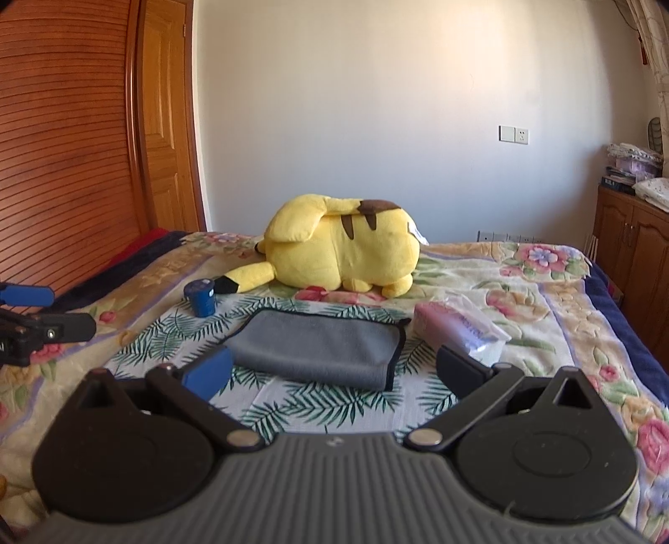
- What is the distance between the surface at x=327, y=73 and the surface at x=319, y=71, measured point to point in cm? Roughly is fine.
= 5
- Is distance camera to the wooden door at pixel x=164, y=125 smaller than 70 centimetres?
= no
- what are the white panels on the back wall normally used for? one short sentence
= they're for switching things on and off and plugging in electrical devices.
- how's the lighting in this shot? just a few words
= soft indoor light, fairly dim foreground
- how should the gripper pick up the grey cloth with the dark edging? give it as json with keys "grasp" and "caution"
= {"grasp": "pinch one edge or corner and lift slowly", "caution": "don't grab the leafy fabric underneath along with it"}
